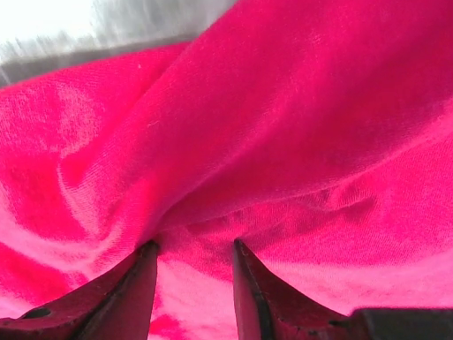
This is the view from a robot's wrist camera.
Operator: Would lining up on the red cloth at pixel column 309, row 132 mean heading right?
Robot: yes
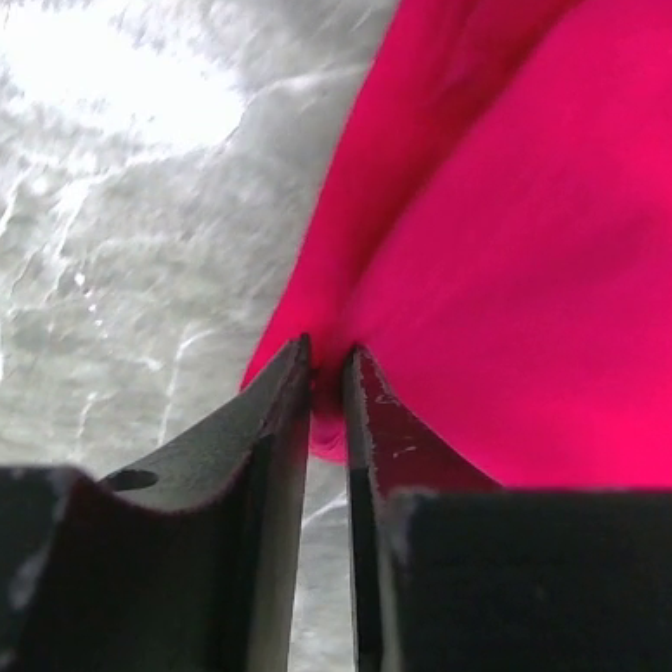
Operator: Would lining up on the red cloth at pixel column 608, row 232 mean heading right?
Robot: yes
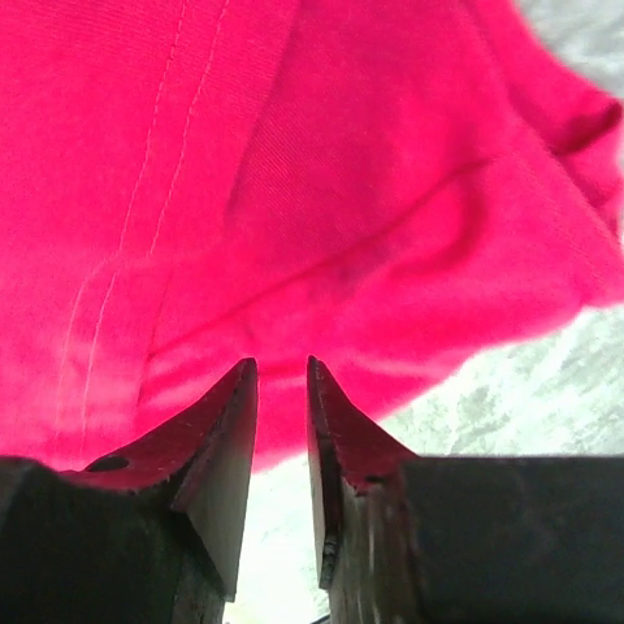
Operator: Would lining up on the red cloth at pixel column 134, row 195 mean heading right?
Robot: no
